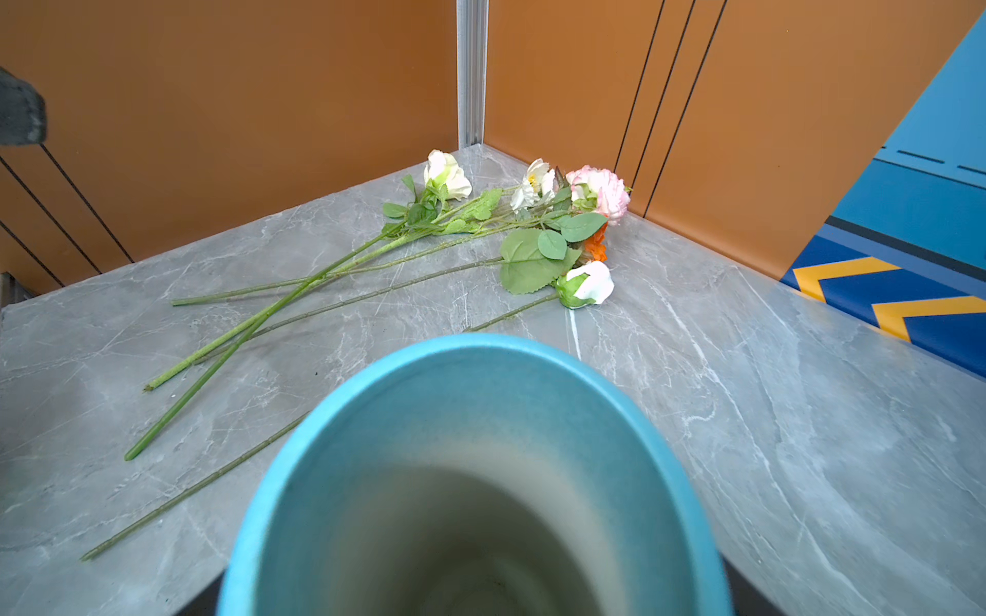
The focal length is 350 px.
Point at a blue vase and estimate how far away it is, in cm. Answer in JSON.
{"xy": [573, 512], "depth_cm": 8.2}
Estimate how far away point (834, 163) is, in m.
0.39
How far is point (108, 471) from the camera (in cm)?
26.1
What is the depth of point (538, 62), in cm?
59.9
